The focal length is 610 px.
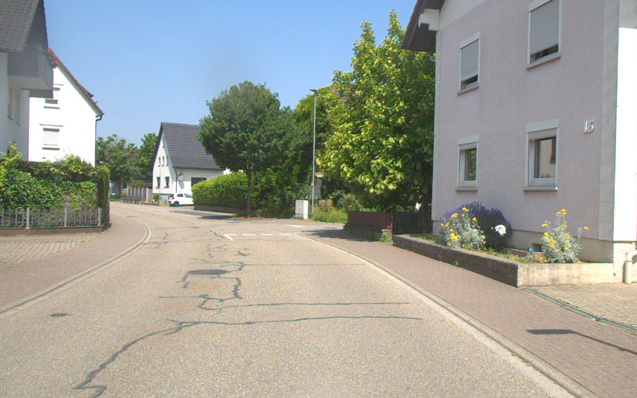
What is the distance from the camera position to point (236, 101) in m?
36.7

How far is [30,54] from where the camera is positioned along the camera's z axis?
27.3 metres

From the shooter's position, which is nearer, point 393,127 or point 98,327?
point 98,327

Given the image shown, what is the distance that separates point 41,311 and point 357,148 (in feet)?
47.4

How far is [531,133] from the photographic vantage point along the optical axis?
44.9 feet

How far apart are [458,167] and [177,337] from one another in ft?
39.9

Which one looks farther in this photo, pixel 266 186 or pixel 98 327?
pixel 266 186

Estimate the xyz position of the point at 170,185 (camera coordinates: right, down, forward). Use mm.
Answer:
(-17922, -1603, 74447)

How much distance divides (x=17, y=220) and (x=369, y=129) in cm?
1290

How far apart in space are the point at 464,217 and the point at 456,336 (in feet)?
25.0

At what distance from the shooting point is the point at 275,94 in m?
39.2

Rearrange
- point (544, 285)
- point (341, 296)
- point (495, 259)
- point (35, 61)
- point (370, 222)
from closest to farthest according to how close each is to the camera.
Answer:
point (341, 296) → point (544, 285) → point (495, 259) → point (370, 222) → point (35, 61)

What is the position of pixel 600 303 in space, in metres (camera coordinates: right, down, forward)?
(4.12, 1.45, 8.79)

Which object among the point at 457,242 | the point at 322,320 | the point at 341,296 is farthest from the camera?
the point at 457,242

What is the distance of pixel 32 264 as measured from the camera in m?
13.7

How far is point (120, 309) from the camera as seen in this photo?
8560 millimetres

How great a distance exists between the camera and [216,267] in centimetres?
1381

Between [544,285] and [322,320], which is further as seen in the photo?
[544,285]

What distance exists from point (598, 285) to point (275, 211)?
1368 inches

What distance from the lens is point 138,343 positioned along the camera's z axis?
669 cm

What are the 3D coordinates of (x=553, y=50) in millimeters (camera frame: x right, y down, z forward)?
(5308, -3194, 13663)

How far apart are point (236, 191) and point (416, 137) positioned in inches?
1167

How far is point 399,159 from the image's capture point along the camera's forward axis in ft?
65.8
